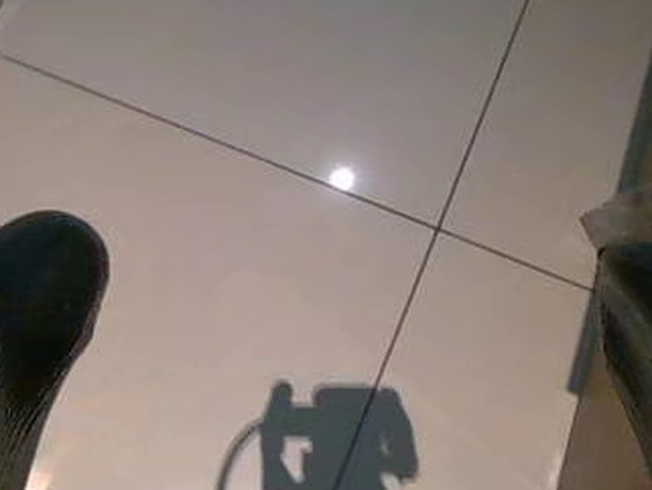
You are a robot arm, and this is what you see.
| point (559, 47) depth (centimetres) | 88.0 |
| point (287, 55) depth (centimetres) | 87.0 |
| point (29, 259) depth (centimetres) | 8.7 |
